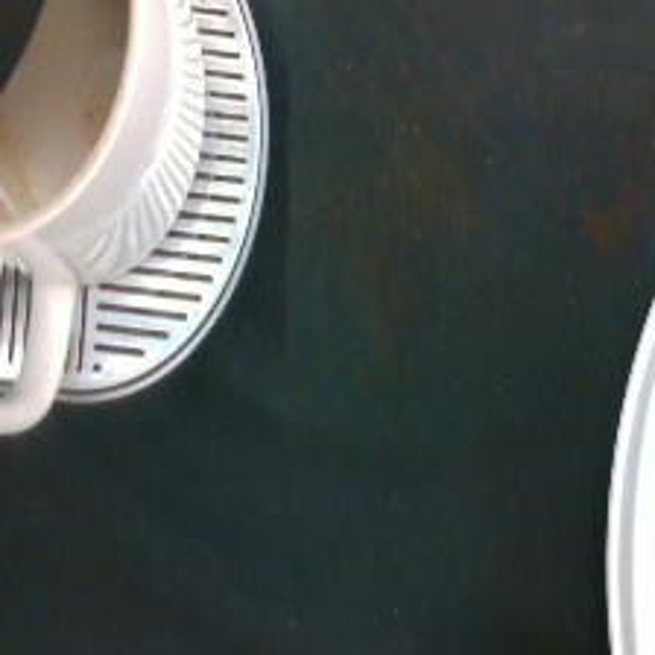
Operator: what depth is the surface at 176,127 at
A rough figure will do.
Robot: Roughly 281mm.
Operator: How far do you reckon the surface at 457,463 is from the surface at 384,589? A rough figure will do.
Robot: My estimate is 49mm.
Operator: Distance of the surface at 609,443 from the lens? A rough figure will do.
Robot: Looks like 321mm.
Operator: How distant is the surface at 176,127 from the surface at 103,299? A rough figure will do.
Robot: Best guess: 58mm.
